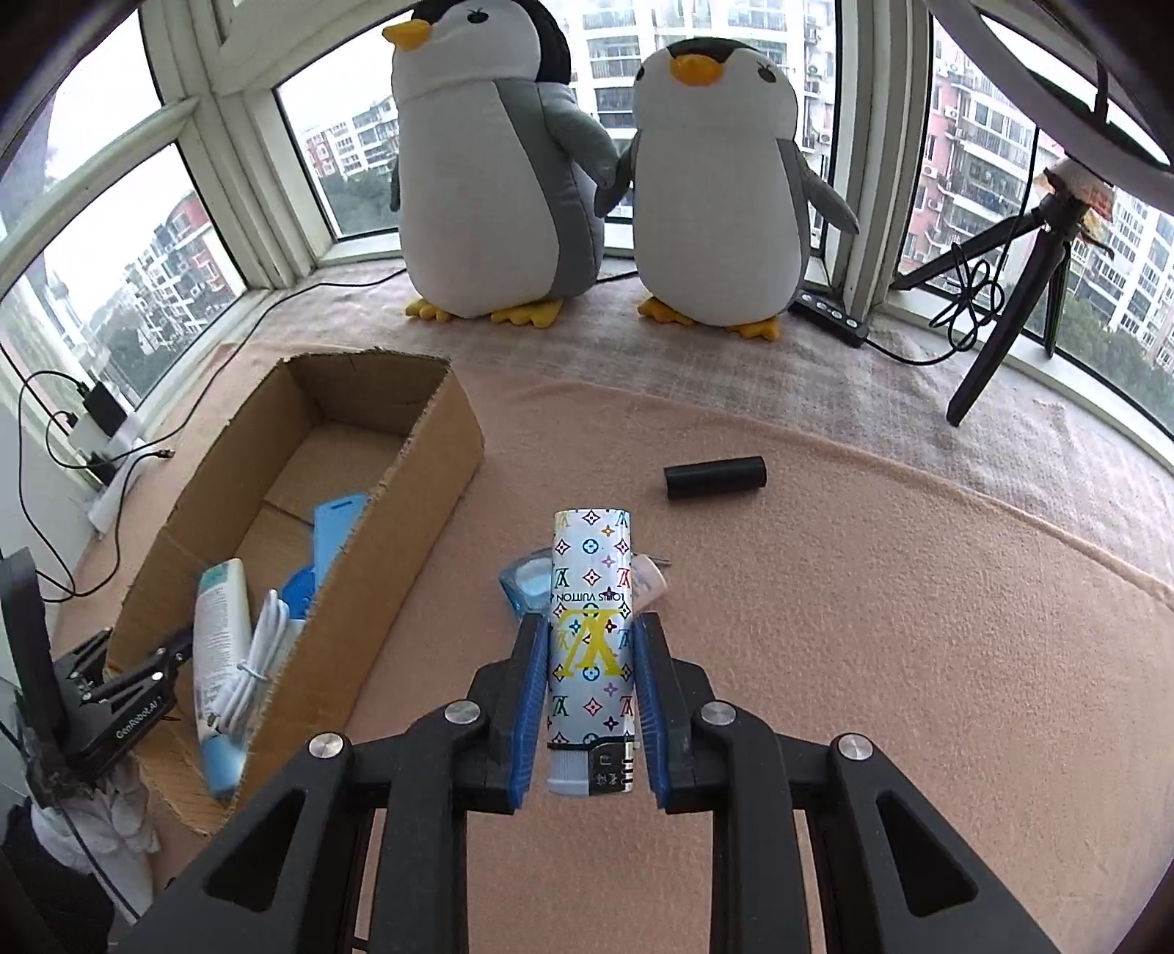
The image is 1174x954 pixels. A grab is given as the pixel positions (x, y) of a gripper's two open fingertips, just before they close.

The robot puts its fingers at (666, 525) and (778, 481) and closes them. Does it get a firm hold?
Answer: No

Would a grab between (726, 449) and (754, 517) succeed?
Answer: Yes

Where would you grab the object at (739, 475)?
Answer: [[707, 457], [721, 512]]

